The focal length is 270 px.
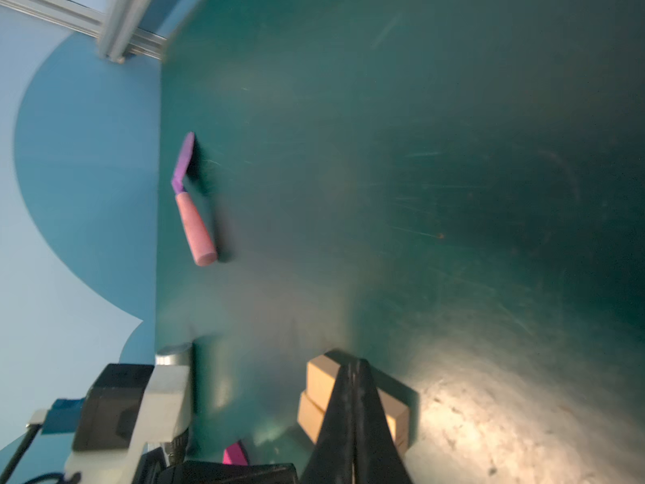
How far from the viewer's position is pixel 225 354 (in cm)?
35.7

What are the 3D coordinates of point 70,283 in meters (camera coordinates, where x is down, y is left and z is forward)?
(0.073, 0.487, 0.585)

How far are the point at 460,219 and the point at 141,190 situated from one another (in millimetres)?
660

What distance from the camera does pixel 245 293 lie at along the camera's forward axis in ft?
1.01

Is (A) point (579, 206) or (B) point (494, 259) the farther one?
(B) point (494, 259)

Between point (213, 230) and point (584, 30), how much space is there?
0.38 metres

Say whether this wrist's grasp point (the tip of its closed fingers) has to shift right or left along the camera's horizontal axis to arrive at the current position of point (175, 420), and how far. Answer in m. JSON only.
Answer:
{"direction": "left", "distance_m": 0.091}

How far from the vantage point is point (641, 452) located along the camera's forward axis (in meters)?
0.09

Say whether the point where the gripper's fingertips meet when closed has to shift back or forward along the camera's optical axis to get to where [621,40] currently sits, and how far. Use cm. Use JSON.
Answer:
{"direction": "back", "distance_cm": 1.8}

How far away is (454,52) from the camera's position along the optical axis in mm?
122

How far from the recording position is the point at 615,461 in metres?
0.09

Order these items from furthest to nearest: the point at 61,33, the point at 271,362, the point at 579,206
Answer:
the point at 61,33 → the point at 271,362 → the point at 579,206

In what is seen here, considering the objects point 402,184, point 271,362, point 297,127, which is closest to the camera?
point 402,184

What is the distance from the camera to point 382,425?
69mm

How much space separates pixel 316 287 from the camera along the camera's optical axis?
0.21m

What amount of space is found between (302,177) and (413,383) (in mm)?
156

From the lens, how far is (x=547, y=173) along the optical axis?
0.10 metres

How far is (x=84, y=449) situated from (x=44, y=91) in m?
0.60

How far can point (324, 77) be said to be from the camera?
0.19 m

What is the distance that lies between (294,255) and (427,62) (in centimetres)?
16.0

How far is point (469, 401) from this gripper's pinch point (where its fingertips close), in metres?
0.08

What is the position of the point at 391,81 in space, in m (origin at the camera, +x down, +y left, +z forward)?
(-0.088, -0.041, 0.151)

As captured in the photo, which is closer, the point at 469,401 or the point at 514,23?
the point at 514,23

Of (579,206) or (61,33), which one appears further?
(61,33)

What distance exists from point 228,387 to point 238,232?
0.18 metres

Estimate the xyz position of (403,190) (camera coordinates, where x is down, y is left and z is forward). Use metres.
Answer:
(-0.028, -0.047, 0.149)

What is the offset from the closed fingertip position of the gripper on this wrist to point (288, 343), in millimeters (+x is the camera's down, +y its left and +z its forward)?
(37, 35, 148)
